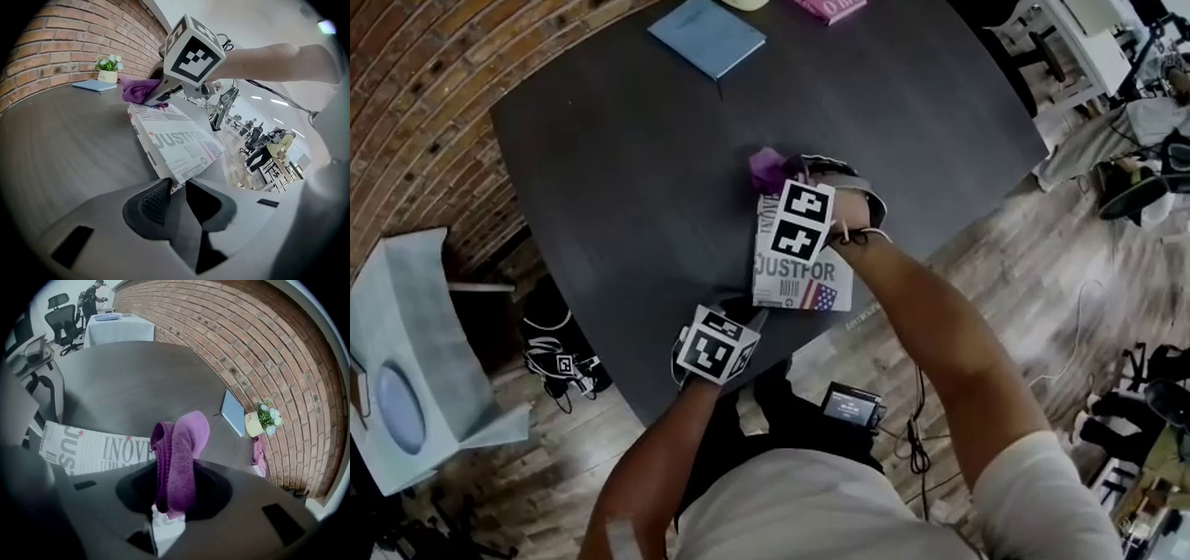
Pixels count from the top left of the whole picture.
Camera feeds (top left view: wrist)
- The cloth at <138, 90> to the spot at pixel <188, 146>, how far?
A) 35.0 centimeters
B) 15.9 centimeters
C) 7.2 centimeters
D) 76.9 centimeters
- B
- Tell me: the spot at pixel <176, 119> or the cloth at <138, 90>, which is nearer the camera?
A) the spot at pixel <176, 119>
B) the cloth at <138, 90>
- B
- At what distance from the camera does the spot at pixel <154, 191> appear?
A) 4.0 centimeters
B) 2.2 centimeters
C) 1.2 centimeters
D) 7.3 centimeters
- D
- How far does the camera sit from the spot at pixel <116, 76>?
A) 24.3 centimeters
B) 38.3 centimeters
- B
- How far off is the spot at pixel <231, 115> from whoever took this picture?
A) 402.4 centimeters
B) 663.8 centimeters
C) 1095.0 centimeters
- A
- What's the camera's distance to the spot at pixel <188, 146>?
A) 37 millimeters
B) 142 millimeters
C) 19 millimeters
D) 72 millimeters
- B
